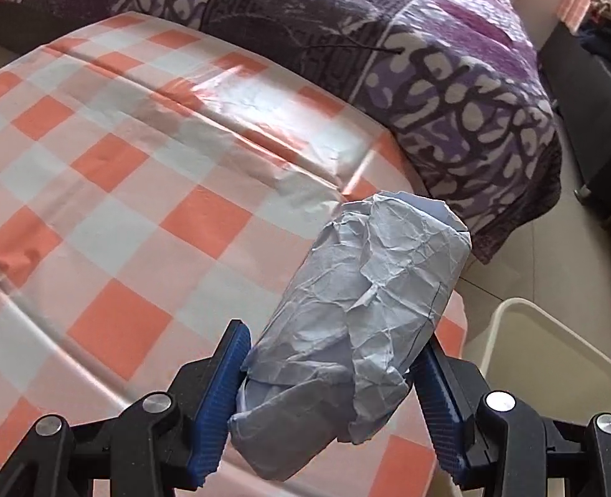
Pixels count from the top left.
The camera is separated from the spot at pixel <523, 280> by 742 mm.
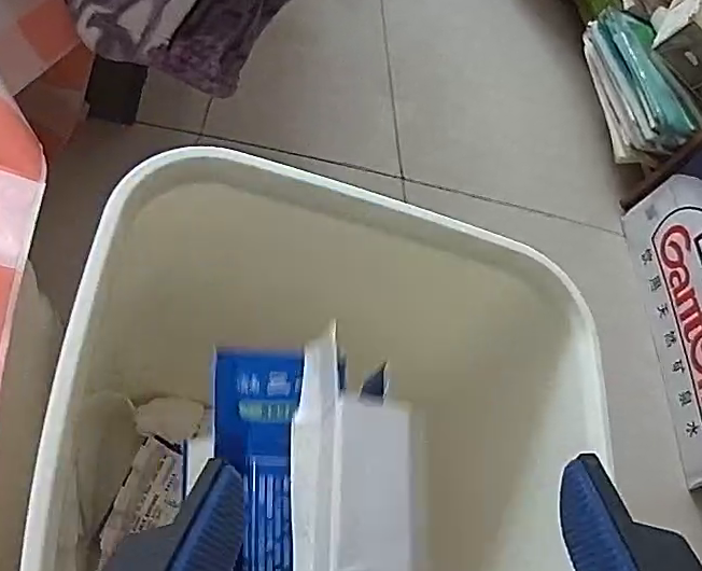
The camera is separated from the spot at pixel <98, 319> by 215 mm.
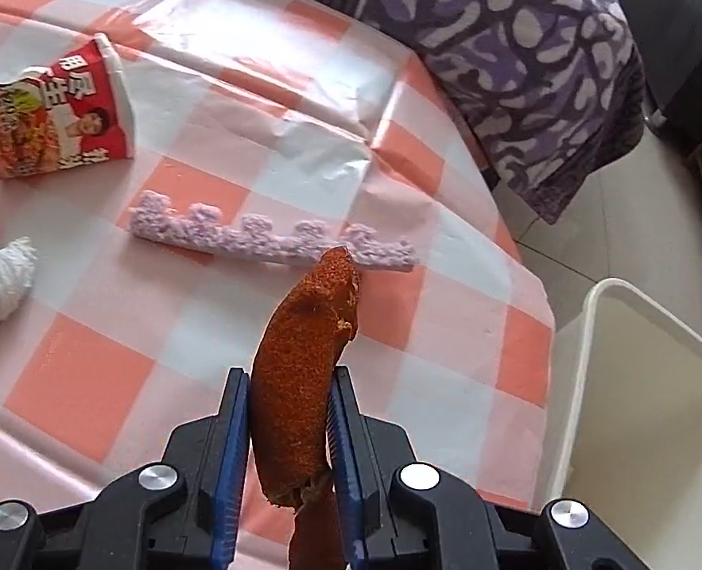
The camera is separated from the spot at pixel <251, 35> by 329 mm.
